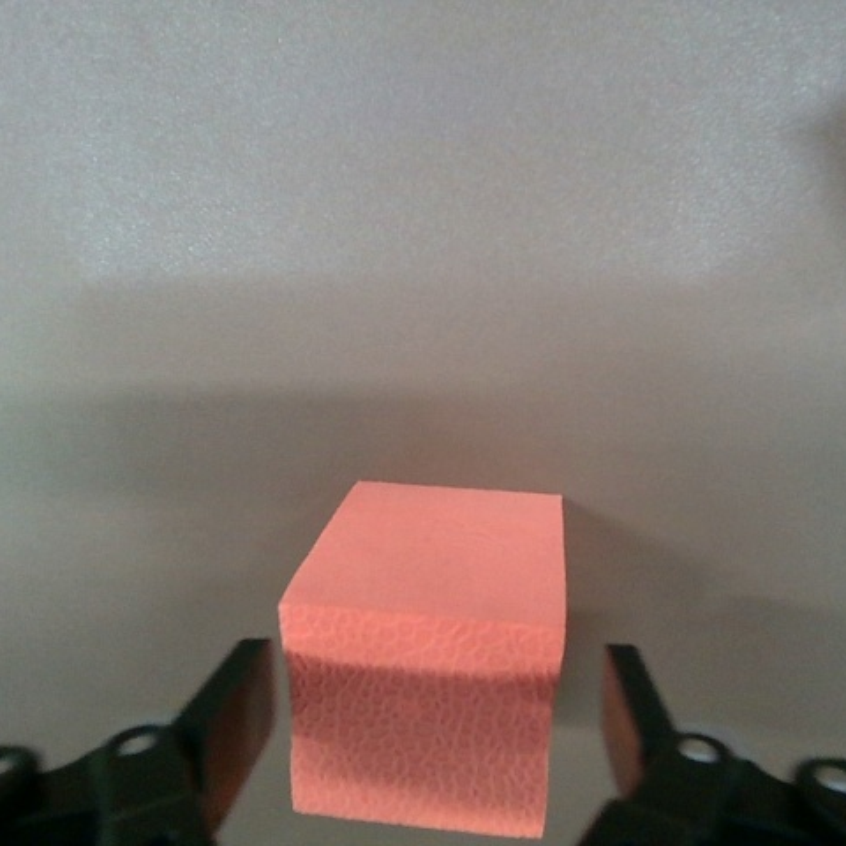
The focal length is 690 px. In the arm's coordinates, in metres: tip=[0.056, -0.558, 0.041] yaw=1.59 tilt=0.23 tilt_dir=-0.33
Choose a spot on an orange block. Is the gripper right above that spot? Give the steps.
Orange block: pixel (427, 661)
Spot straight below the gripper: (438, 688)
Error right in the picture: about 0.001 m
Error up in the picture: about 0.023 m
Picture right, in the arm's axes = (cos(yaw), sin(yaw)) = (cos(1.59), sin(1.59)) = (-0.019, 1.000)
Picture up, in the arm's axes = (-sin(yaw), cos(yaw)) = (-1.000, -0.019)
Move = error right * picture right + error up * picture up = 0.001 * (-0.019, 1.000) + 0.023 * (-1.000, -0.019) = (-0.023, 0.001) m
Goal = tip + move = (0.056, -0.558) + (-0.023, 0.001) = (0.033, -0.557) m
Distance to move = sqrt((-0.023)^2 + 0.001^2) = 0.023 m
Lined up (within 0.02 m)? 0.023 >= 0.02, so no
